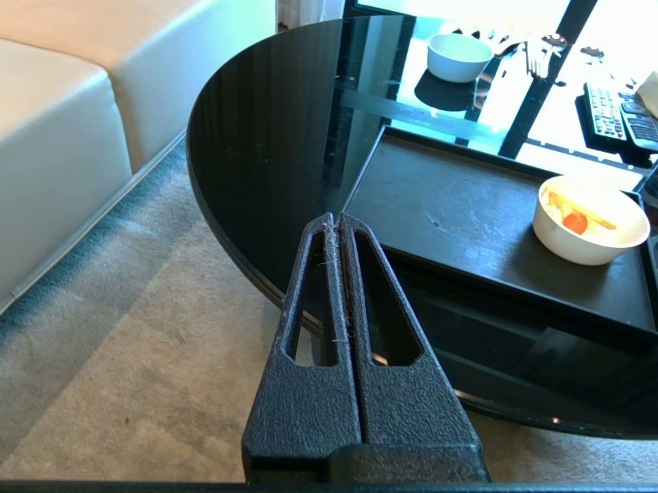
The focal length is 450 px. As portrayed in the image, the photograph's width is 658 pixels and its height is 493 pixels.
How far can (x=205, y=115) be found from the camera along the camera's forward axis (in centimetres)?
66.1

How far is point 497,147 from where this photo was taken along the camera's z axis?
0.706 meters

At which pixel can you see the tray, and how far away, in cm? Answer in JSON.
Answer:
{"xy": [462, 219], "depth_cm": 56.4}

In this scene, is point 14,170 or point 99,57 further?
point 99,57

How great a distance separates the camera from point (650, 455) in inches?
33.04

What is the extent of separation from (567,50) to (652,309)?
72.7cm

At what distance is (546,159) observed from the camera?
27.39 inches

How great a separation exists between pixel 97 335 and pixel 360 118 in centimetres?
67.3

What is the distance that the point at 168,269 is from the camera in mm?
1019

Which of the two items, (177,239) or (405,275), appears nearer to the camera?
(405,275)

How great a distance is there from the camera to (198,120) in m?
0.649

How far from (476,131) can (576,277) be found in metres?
0.310

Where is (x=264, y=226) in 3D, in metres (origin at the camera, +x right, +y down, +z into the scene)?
(-0.076, -0.023, 0.517)

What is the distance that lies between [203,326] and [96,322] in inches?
8.90

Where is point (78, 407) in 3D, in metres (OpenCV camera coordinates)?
(-0.457, 0.294, 0.777)

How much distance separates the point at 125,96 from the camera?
2.940 ft

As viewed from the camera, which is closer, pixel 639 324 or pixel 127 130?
pixel 639 324

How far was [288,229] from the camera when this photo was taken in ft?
1.700
